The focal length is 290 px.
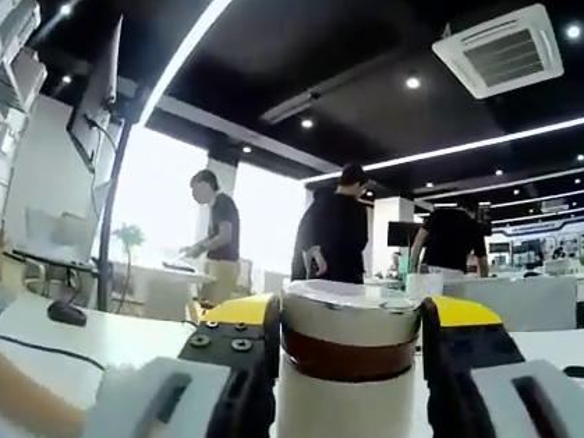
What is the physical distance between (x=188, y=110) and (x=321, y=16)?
2.43 metres

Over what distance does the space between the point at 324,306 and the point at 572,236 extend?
22.457 ft

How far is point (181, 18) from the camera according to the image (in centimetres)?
215.8

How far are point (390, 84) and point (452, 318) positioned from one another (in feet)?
10.52

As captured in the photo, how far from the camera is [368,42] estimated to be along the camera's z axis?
2.25m

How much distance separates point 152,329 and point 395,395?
70.3 cm

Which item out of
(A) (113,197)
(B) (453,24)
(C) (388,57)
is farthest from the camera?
(C) (388,57)

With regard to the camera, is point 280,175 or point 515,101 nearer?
point 515,101

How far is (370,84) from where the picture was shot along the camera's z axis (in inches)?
112.13

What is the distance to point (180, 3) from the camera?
6.455 ft

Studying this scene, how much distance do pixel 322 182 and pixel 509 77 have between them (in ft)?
13.96

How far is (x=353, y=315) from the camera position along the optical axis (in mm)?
100

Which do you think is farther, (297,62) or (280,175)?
(280,175)

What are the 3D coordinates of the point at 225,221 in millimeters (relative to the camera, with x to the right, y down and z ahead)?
(-588, 31, 2546)

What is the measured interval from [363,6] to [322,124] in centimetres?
209.3

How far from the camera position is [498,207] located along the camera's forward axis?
526.5 cm

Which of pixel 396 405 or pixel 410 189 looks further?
pixel 410 189

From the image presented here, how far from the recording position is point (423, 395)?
0.39 meters

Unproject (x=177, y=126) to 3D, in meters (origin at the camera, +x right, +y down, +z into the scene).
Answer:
(-1.884, -1.387, 4.314)

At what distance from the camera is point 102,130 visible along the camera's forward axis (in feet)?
2.44

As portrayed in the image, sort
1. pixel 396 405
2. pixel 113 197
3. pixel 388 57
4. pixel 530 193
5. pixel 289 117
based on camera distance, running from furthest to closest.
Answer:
1. pixel 530 193
2. pixel 289 117
3. pixel 388 57
4. pixel 113 197
5. pixel 396 405

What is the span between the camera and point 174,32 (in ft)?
7.68

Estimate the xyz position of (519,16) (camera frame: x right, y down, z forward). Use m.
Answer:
(1.510, -1.341, 1.182)
